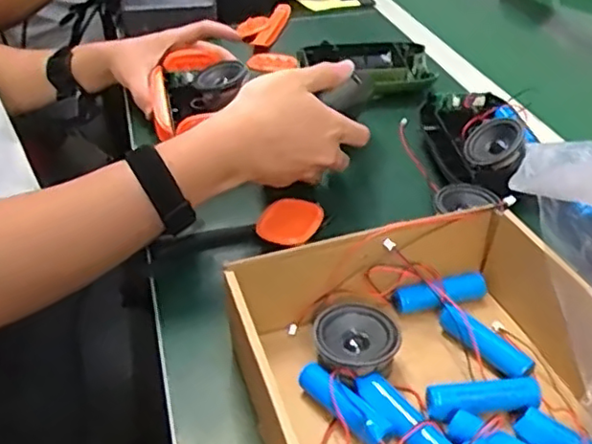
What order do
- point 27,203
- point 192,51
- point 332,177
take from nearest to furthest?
point 27,203, point 332,177, point 192,51

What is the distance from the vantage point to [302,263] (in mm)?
416

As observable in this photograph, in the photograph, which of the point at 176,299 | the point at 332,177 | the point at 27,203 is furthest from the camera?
the point at 332,177

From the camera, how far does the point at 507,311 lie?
0.47 metres

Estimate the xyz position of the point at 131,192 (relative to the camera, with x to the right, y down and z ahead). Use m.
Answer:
(-0.116, -0.021, 0.446)

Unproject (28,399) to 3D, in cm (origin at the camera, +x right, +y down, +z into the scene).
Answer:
(-25.4, 16.8, 60.0)

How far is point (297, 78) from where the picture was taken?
495mm

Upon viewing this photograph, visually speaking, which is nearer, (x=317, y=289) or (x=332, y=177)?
(x=317, y=289)

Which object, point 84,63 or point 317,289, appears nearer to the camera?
point 317,289

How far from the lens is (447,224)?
1.473 feet

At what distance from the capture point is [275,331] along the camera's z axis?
435 mm

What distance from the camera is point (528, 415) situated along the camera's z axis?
14.43 inches

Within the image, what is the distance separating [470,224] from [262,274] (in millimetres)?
157

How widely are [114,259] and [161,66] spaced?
0.32m

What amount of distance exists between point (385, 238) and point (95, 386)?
34.5 cm

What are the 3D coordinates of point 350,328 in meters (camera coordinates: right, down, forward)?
(0.035, 0.069, 0.411)

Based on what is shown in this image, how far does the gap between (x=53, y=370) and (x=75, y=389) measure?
0.03 metres

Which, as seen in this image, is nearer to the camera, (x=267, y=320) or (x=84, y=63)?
(x=267, y=320)

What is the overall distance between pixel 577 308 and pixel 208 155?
0.26 m

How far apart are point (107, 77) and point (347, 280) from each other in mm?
479

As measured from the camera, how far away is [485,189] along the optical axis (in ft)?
1.74

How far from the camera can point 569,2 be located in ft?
4.41

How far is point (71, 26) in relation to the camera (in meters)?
1.12
